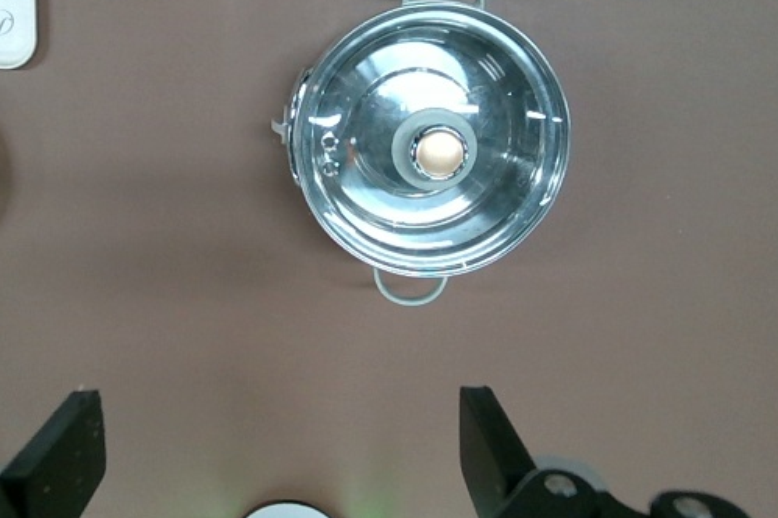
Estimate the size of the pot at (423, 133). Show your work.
Physical span ≈ 24.3 cm
Opposite edges: (325, 230), (537, 49)
Span in pixels = √((537 - 325)² + (230 - 49)²) = 279 px
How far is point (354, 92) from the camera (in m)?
0.601
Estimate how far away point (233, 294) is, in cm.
69.1
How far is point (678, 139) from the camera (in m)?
0.651
